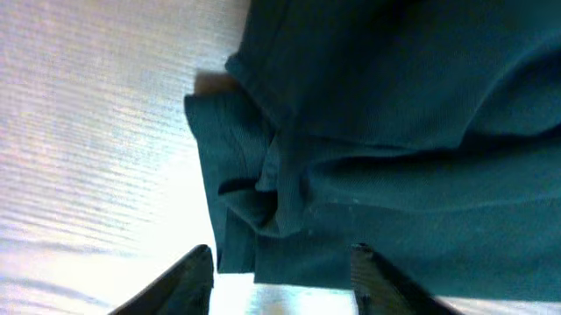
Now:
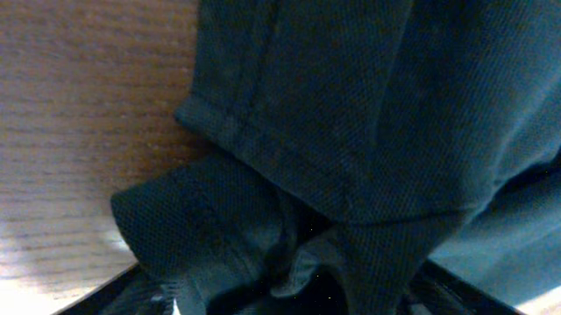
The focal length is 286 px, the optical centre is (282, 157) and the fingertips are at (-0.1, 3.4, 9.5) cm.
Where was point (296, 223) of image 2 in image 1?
[270, 136]
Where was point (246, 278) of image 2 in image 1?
[244, 171]
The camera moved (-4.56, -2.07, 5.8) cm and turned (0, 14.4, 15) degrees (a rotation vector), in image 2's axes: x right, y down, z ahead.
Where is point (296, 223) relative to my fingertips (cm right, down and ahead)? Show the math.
Same point in image 1: (270, 136)
Lens distortion: small
With the camera's turn undone = (270, 136) rotated by (0, -14.4, -15) degrees = (191, 149)
Shift in x = 191 - 296 = -105 px
Pixels from centre = 191 - 282 = -91 px
Depth = (focal length * move right - pixels from centre * move ahead) / shift = (286 * (-4.56) - (-91) * 5.8) / (-105) = (-1304.16 - (-527.8)) / (-105) = -776.36 / (-105) = 7.4 cm
Right of the camera = (x - centre x) * depth / focal length = (296 - 282) * 7.4 / 286 = 0.4 cm
Down from the camera = (y - centre y) * depth / focal length = (223 - 157) * 7.4 / 286 = 1.7 cm
From the fingertips = (right, down, depth) - fingertips = (0.4, 1.7, 7.4) - (-0.1, 3.4, 9.5) = (0.5, -1.7, -2.1) cm
Between the fingers? no
